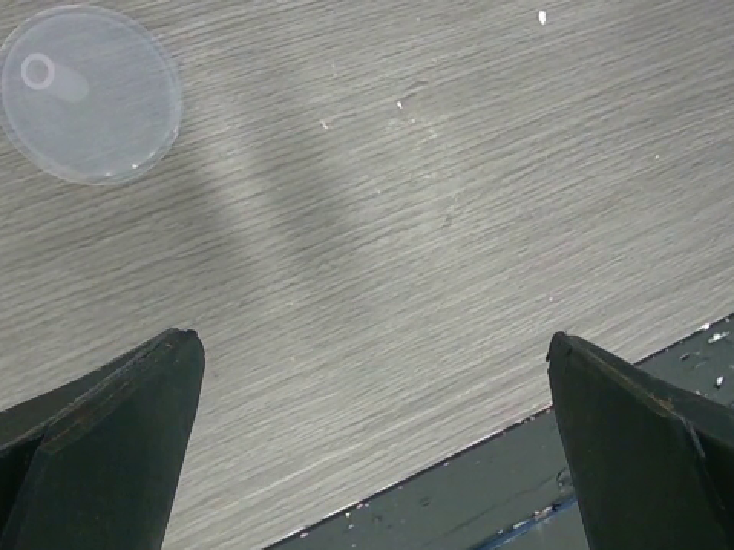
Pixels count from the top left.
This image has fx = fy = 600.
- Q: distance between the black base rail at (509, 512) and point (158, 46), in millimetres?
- Close to 282 millimetres.
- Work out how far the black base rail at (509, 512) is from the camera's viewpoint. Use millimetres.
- Looks like 323 millimetres.
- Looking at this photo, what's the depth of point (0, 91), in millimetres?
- 215 millimetres or so.
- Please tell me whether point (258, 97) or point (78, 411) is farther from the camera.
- It's point (258, 97).
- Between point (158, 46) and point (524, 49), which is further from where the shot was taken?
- Probably point (524, 49).
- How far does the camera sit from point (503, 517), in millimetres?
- The camera is 322 millimetres from point (503, 517).
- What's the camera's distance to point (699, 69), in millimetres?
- Point (699, 69) sits about 302 millimetres away.
